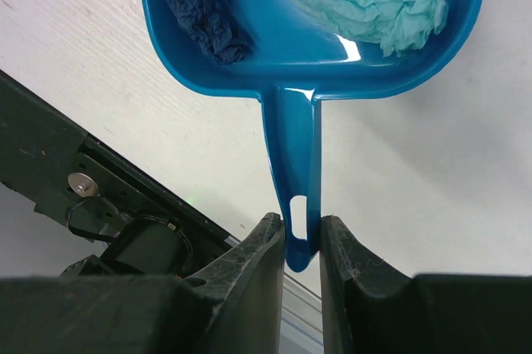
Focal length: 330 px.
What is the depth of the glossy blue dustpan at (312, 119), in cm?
12.6
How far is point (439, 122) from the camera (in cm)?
21.2
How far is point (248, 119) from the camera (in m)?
0.236
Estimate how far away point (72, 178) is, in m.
0.302
